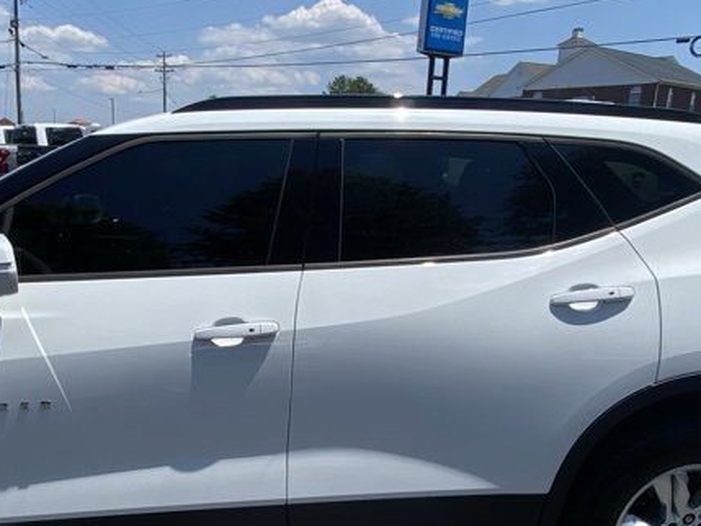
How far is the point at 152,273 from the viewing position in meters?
2.47

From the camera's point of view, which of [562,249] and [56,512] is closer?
[56,512]

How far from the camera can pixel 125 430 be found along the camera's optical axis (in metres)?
2.36

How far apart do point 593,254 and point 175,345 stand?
1381 mm

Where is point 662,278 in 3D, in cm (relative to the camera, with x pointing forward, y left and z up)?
(280, -97, -7)

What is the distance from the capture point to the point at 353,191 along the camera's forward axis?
2.69 metres

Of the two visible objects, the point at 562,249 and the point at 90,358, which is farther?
the point at 562,249

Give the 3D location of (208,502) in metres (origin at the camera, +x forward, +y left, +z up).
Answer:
(2.45, 0.45, -0.75)

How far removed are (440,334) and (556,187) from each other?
26.6 inches

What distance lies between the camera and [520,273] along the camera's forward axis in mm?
2700

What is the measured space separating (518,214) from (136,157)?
4.12 feet

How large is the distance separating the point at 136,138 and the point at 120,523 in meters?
1.22

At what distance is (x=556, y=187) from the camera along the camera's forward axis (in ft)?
9.41

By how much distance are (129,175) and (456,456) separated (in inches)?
54.2

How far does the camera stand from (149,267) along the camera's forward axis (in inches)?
97.7

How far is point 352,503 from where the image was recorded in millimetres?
2570

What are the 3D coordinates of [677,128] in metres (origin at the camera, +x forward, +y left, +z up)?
(3.11, -1.11, 0.45)

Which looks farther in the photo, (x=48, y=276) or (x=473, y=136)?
(x=473, y=136)

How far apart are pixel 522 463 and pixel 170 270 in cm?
129

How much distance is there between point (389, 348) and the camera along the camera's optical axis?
2530mm

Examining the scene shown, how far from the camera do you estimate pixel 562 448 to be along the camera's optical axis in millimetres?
2707
